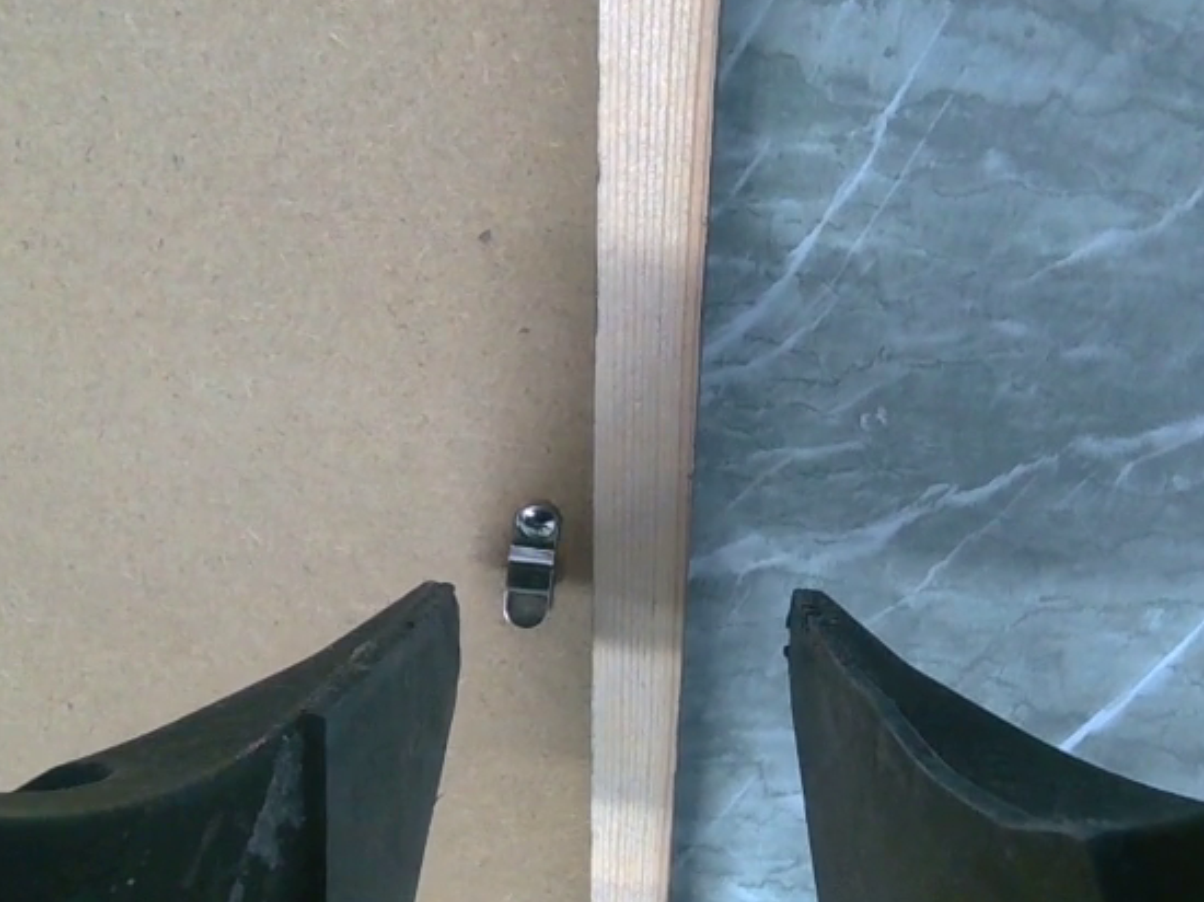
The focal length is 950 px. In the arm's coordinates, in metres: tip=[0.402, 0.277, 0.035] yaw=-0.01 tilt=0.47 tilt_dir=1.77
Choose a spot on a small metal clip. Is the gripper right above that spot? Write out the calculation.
Small metal clip: at (539, 517)
Spot straight below the gripper: (629, 570)
Offset right in the picture ≈ -0.017 m
Offset up in the picture ≈ 0.007 m
Picture right, in the arm's axes = (cos(yaw), sin(yaw)) = (cos(-0.01), sin(-0.01)) = (1.000, -0.010)
Picture up, in the arm's axes = (-sin(yaw), cos(yaw)) = (0.010, 1.000)
Move = offset right × picture right + offset up × picture up = -0.017 × (1.000, -0.010) + 0.007 × (0.010, 1.000) = (-0.017, 0.007) m
Target = tip + move = (0.402, 0.277) + (-0.017, 0.007) = (0.385, 0.284) m
Distance to move = √((-0.017)² + 0.007²) = 0.018 m
Lined up (within 0.02 m)? 0.018 < 0.02, so yes
